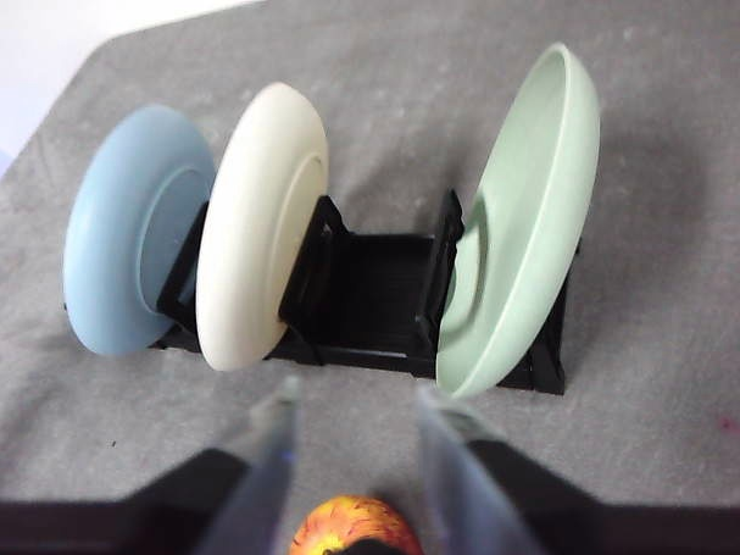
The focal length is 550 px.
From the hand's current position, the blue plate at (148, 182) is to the left.
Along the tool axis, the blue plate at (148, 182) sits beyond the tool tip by 26.3 cm.
